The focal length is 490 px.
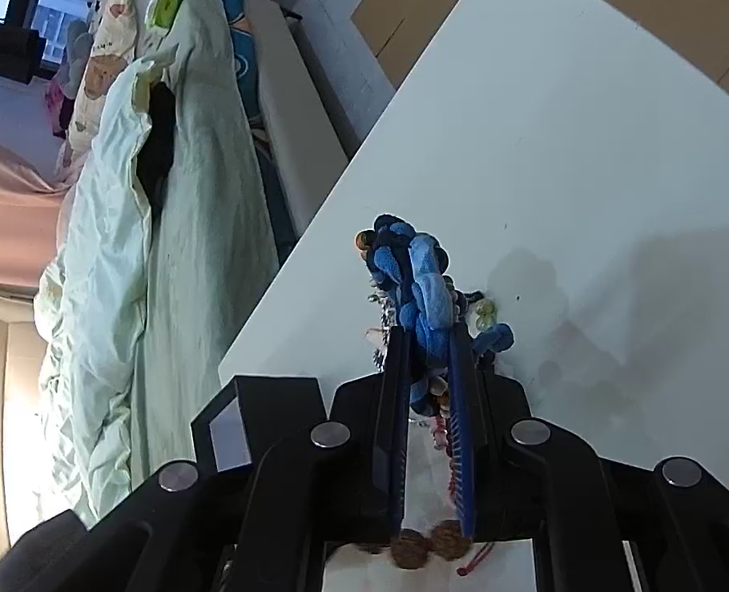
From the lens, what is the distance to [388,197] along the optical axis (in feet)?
0.943

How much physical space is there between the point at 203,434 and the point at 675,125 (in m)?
0.350

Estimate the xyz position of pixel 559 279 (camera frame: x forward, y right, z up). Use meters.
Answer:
(0.189, 0.078, 0.005)

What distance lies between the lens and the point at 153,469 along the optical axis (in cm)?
72.1

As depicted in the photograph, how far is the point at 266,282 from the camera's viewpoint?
616 mm

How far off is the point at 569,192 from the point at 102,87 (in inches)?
76.40

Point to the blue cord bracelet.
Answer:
(416, 279)

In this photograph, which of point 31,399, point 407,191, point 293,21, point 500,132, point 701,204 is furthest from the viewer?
point 31,399

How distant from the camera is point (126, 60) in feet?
5.042

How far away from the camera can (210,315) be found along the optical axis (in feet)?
1.818

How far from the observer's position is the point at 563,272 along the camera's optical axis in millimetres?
187

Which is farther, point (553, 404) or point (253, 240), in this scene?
point (253, 240)

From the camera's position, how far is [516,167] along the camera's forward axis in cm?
20.9

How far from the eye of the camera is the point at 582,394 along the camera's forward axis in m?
0.176

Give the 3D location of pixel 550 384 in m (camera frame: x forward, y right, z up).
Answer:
(0.189, 0.074, -0.038)

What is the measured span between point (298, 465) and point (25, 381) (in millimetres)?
2667

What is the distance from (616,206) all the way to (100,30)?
6.241 ft
